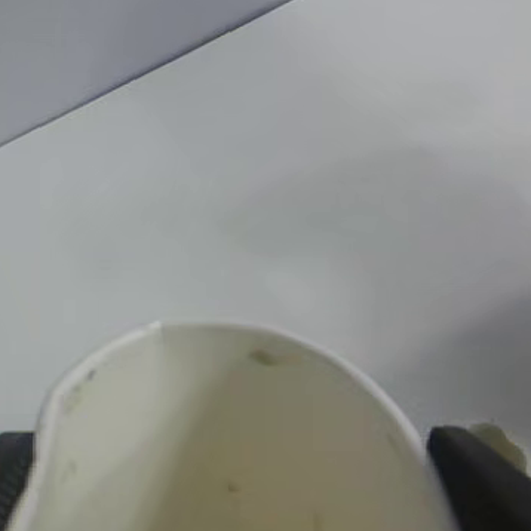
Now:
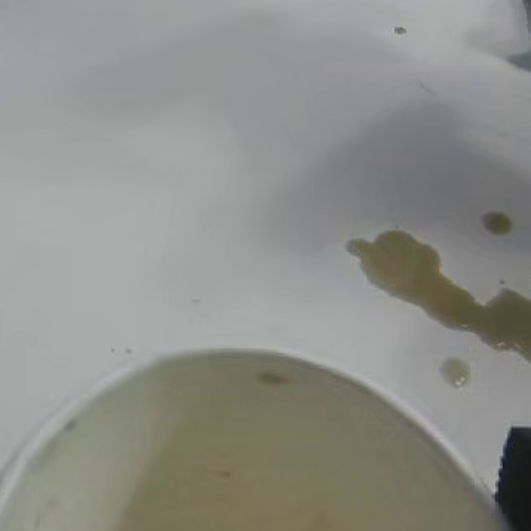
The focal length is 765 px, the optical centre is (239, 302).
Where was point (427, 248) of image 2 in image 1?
[516, 449]
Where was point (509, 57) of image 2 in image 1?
out of view
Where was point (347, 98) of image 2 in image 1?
[476, 262]
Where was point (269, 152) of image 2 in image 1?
[387, 309]
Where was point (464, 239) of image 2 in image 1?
out of view
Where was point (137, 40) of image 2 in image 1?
[287, 156]
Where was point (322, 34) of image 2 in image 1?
[467, 181]
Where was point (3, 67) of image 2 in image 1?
[161, 166]
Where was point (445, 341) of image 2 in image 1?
out of view
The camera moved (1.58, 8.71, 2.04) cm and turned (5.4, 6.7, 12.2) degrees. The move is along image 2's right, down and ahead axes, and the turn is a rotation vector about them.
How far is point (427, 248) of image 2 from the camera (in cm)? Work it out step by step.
Same point in image 1: (516, 449)
Lens distortion: small
With the camera's turn undone = (516, 449) rotated by (-5.4, -6.7, -12.2) degrees = (455, 466)
Disparity in y = 466 - 248 = 218 px
Pixels from centre = 466 - 302 = 164 px
Depth = (focal length * move down - pixels from centre * move ahead) / disparity = (765 * 8.71 - 164 * 2.04) / 218 = (6663.15 - 334.56) / 218 = 6328.59 / 218 = 29.0 cm
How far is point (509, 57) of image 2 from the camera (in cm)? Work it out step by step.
Same point in image 1: out of view, so can't triangulate
Depth ~ 36.1 cm
